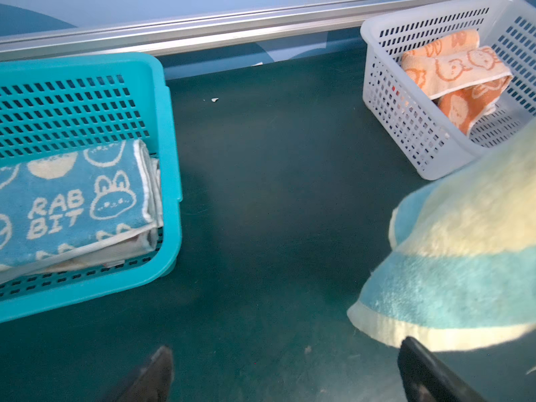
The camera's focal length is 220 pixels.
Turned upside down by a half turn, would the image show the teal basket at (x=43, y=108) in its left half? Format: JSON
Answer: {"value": "no"}
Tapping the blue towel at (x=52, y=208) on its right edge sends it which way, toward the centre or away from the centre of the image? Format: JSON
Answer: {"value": "away from the centre"}
